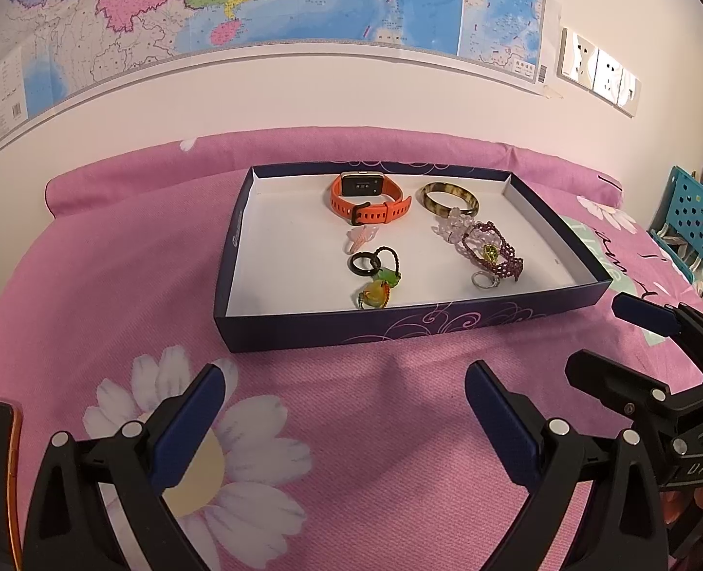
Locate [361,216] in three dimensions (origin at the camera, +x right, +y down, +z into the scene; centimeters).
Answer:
(0.9, -5.7, 24.2)

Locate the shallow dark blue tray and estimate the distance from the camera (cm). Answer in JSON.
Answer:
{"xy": [389, 330], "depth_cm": 16.2}

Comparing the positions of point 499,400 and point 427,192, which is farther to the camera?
point 427,192

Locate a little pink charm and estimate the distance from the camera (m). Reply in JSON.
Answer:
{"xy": [361, 237], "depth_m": 0.229}

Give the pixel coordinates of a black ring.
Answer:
[365, 263]

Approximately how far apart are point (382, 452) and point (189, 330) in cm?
13.1

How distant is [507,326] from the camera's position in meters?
0.185

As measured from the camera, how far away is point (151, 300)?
176mm

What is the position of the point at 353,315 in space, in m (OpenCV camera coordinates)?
(0.001, 0.015, 0.147)

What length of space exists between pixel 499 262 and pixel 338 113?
0.824ft

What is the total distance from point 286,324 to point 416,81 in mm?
330

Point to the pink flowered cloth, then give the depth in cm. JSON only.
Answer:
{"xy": [331, 434], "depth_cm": 13.1}

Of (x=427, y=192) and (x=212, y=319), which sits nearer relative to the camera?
(x=212, y=319)

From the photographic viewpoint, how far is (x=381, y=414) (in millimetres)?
141

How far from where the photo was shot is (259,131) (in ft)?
1.028

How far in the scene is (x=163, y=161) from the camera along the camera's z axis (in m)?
0.293

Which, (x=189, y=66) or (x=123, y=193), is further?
(x=123, y=193)

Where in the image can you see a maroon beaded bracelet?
[491,254]

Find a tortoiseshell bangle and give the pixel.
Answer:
[449,199]

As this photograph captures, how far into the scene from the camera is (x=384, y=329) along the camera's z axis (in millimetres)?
161

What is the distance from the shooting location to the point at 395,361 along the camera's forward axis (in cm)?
16.3

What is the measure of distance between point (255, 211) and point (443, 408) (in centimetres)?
21.7

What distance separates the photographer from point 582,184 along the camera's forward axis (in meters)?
0.397
